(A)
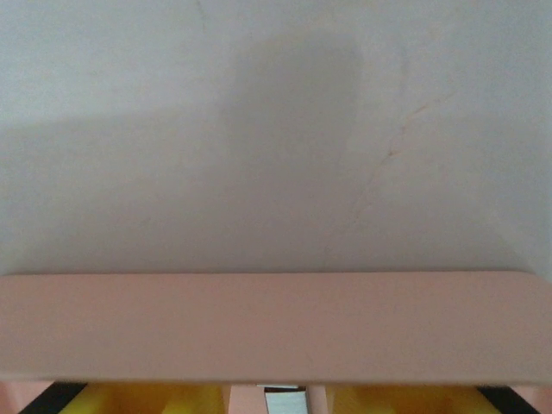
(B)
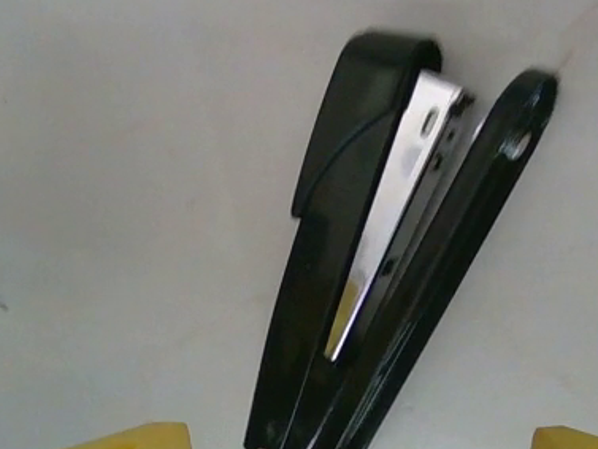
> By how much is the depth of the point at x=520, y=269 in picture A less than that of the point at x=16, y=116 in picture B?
20.2 centimeters
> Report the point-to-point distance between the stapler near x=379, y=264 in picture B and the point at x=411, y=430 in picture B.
approx. 6.4 centimeters
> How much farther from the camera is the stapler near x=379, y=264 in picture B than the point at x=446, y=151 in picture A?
10.9 centimeters
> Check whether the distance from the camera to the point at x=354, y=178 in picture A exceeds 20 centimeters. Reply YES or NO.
NO
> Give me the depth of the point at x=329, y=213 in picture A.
approx. 8.6 centimeters
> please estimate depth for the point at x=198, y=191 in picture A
approx. 8.7 centimeters
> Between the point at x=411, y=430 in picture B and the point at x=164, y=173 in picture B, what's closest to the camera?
the point at x=411, y=430 in picture B
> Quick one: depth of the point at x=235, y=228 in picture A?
approx. 8.9 centimeters
